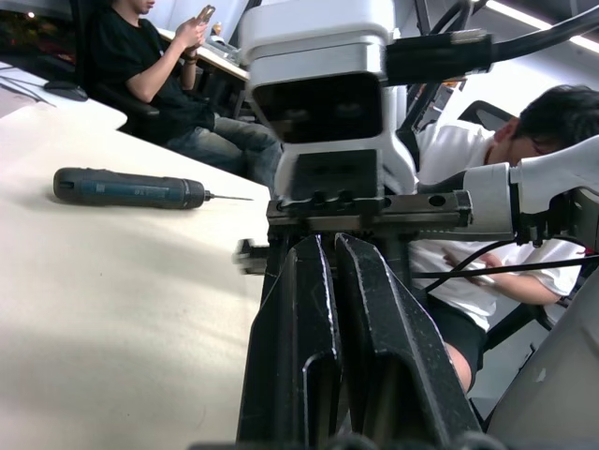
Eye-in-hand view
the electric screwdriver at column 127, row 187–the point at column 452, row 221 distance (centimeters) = 37
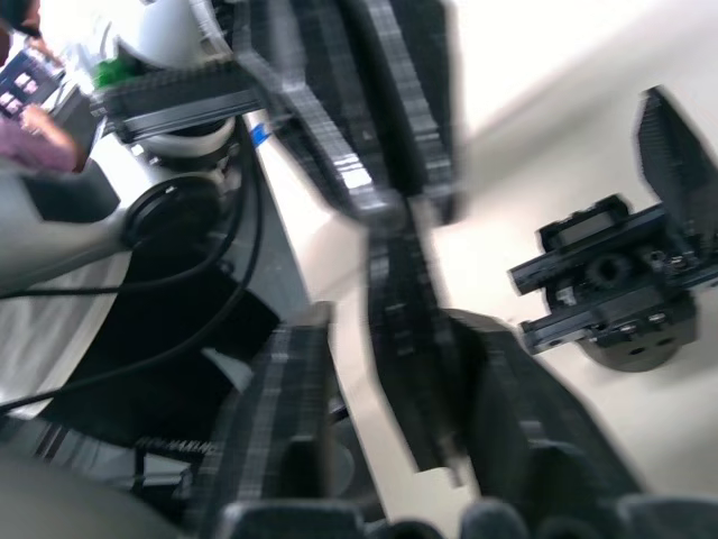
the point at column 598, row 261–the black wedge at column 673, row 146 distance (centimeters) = 6
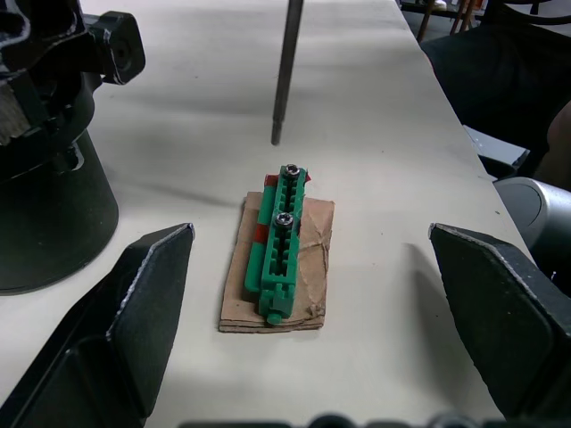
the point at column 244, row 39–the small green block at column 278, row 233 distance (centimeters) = 18
